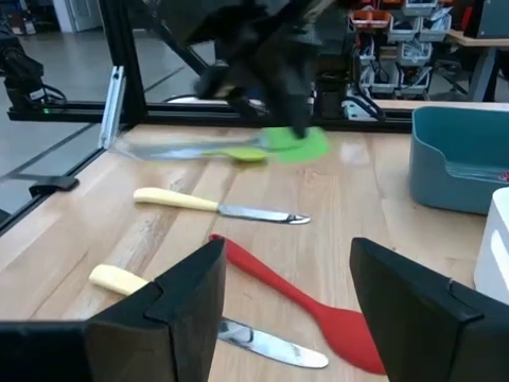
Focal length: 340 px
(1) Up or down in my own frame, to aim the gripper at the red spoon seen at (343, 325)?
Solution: Down.
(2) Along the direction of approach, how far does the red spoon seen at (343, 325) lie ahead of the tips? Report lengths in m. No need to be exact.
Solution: Approximately 0.12 m.
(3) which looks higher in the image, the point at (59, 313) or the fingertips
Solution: The fingertips.
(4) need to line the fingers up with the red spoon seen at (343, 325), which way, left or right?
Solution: Right.
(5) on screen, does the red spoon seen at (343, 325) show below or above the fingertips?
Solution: Below.
